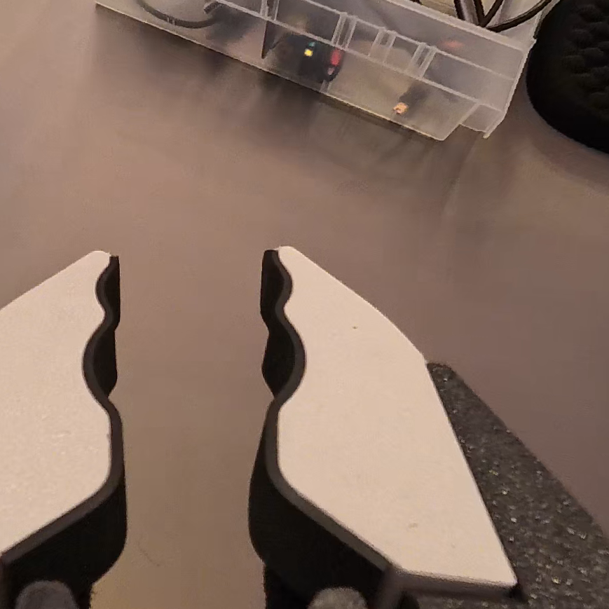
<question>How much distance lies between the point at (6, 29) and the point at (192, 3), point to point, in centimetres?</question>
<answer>About 14 cm.</answer>
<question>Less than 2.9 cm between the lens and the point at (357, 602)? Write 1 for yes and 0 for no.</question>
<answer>0</answer>
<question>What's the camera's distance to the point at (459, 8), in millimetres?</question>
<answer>Depth: 413 mm.</answer>
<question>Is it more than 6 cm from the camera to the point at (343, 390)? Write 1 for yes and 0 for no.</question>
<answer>1</answer>
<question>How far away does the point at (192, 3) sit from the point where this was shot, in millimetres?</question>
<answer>Roughly 349 mm from the viewpoint.</answer>
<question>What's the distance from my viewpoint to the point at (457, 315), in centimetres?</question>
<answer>It's 37 cm away.</answer>
